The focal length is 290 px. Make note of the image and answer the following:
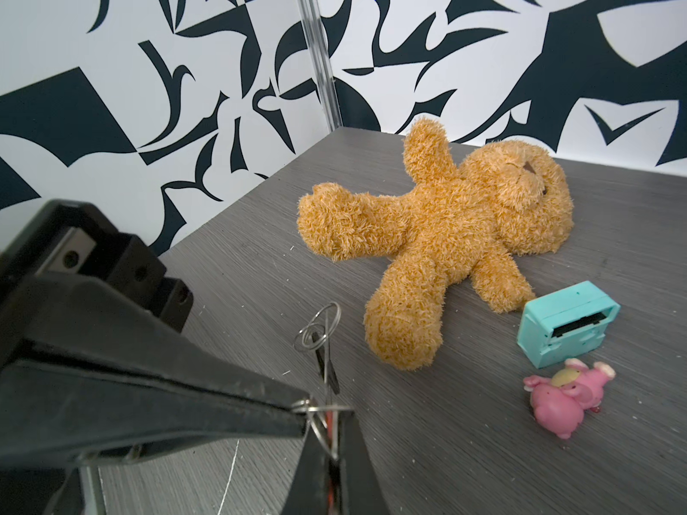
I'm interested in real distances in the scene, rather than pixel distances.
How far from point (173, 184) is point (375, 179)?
1.400 feet

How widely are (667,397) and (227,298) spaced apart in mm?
481

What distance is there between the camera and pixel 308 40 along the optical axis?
70.9cm

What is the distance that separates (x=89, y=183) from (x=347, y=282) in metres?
0.505

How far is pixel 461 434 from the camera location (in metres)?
0.250

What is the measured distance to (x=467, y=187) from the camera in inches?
13.02

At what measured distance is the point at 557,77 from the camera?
45.7 centimetres

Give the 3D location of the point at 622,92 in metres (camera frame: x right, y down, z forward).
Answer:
(0.389, -0.215, 0.418)

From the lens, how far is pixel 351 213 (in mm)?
276

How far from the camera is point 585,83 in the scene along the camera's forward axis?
0.438m

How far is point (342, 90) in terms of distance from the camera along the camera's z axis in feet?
2.502

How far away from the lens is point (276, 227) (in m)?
0.531

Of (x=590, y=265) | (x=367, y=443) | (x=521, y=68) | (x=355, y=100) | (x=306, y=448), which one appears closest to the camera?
(x=306, y=448)

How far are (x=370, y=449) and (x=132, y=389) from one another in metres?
0.236

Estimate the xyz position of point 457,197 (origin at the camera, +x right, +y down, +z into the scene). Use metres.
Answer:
(0.125, -0.062, 0.323)

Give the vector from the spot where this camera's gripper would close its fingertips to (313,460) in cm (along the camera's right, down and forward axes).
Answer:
(-0.3, -0.4, -2.3)

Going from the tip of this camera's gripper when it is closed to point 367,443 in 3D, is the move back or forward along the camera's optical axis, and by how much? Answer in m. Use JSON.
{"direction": "forward", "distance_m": 0.168}

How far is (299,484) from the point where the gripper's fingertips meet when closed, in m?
0.031

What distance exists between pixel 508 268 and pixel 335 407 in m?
0.290

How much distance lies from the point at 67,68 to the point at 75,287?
58.8cm

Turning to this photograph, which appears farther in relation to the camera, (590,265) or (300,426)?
(590,265)

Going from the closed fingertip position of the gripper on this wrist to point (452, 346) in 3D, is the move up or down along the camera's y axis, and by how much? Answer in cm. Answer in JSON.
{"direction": "down", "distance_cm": 3.6}

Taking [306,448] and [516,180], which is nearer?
[306,448]

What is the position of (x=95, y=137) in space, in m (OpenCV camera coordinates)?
(-0.438, -0.199, 0.497)

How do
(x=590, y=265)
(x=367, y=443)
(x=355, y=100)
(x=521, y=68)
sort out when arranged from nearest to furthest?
(x=367, y=443) → (x=590, y=265) → (x=521, y=68) → (x=355, y=100)

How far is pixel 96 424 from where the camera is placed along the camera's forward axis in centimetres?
7.1

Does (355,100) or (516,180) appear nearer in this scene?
(516,180)
